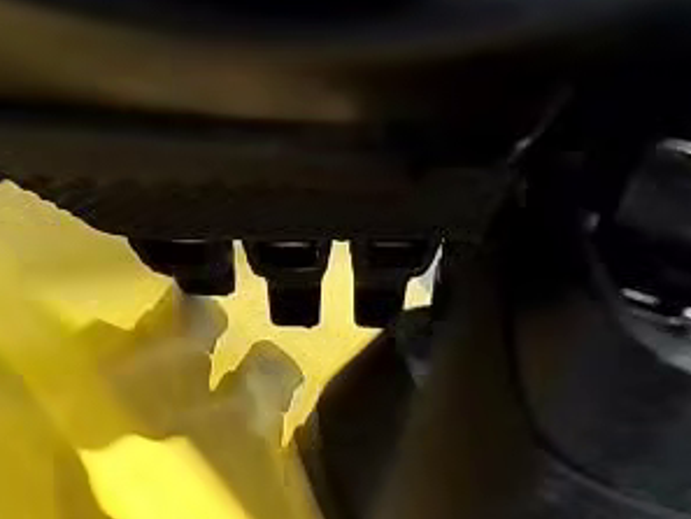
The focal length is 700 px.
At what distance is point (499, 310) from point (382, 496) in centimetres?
3.0

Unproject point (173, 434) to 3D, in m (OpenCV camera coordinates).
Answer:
(-0.034, 0.034, 0.133)

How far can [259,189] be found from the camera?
0.239 ft

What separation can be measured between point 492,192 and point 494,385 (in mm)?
19

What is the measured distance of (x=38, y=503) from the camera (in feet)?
0.372

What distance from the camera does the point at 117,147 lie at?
0.063m

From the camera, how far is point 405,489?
7.3cm

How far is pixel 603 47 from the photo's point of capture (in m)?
0.054

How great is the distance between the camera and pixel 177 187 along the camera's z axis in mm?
75

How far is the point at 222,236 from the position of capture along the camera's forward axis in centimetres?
8.7

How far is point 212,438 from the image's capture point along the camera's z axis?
5.30 inches

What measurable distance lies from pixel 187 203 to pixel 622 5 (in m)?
0.047

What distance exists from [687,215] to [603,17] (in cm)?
1.7

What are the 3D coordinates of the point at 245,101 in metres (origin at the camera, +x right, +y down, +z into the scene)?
(-0.008, -0.012, 0.058)

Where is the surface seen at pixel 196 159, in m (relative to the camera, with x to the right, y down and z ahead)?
(-0.013, -0.009, 0.064)

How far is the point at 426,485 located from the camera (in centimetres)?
6.8

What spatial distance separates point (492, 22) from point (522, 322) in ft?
0.078
